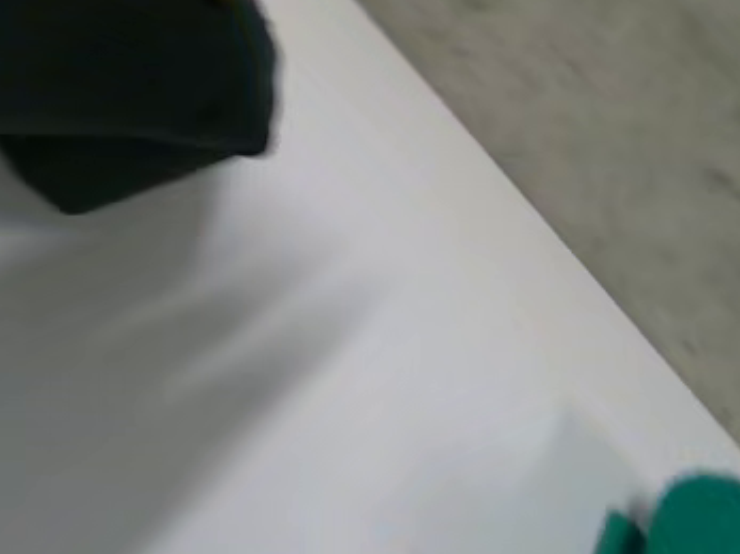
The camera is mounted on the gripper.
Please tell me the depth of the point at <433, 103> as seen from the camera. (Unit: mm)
592 millimeters

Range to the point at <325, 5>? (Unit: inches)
22.5 inches

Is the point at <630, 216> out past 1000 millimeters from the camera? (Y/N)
N

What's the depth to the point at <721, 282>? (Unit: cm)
58.5 centimeters

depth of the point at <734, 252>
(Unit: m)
0.577 meters

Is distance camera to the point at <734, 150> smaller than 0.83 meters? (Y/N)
Y

